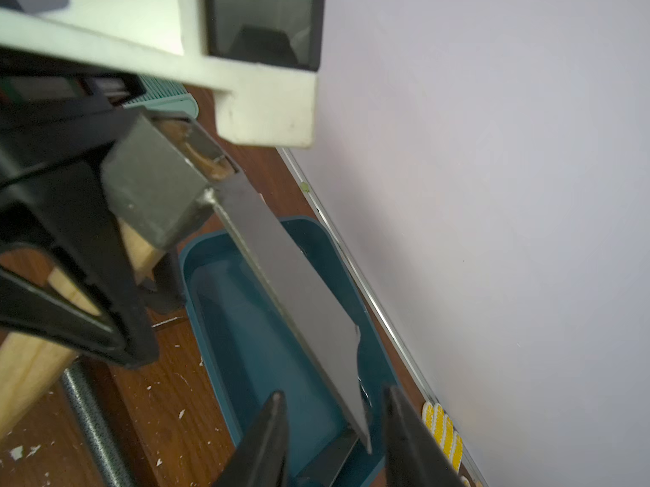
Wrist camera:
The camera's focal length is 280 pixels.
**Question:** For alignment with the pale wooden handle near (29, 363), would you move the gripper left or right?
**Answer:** Left.

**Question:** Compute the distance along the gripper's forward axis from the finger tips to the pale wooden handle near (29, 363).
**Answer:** 2.2 centimeters.

